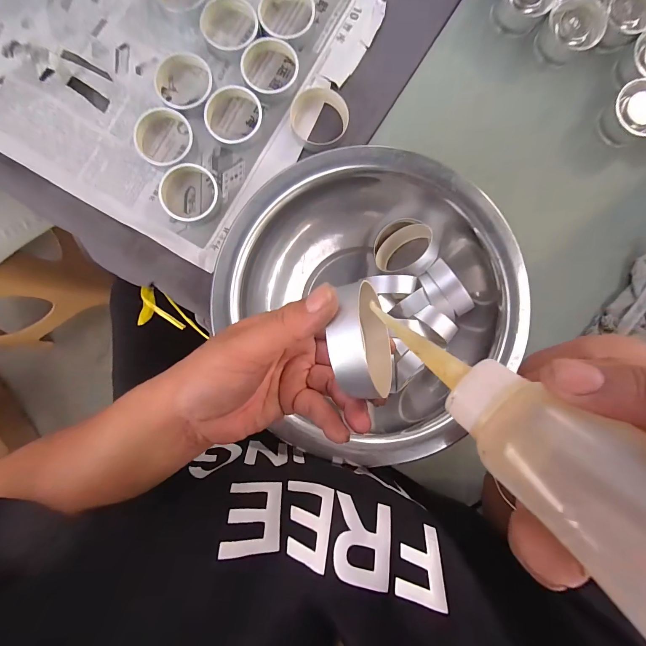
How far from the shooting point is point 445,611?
20.2 centimetres

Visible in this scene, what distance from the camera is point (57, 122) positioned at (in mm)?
344

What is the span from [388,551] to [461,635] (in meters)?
0.057

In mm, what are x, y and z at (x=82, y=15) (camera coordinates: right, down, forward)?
(-270, -345, 349)

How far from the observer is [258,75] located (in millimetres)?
356

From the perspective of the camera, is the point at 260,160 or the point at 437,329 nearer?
the point at 437,329

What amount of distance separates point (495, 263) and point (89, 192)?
0.453 metres

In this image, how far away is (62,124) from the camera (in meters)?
0.345

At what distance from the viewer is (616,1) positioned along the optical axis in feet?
1.131

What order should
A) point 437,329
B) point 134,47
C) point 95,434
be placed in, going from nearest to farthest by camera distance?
point 95,434 → point 437,329 → point 134,47

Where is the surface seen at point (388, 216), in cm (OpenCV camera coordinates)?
(7.6, -12.4, 36.3)

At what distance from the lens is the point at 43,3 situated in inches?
13.69

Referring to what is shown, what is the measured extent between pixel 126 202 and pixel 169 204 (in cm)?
4.8

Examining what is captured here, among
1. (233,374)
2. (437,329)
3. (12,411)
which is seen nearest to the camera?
(233,374)

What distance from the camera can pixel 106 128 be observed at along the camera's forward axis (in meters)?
0.356

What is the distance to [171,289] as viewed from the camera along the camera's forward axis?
0.373 meters

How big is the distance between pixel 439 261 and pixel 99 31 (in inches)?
17.98

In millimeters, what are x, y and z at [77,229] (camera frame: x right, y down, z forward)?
(-288, -110, 365)

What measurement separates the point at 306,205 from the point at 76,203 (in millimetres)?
266

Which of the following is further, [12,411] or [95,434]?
[12,411]

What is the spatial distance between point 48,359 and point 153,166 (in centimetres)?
95.0

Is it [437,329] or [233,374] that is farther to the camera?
[437,329]

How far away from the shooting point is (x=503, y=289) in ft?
1.056
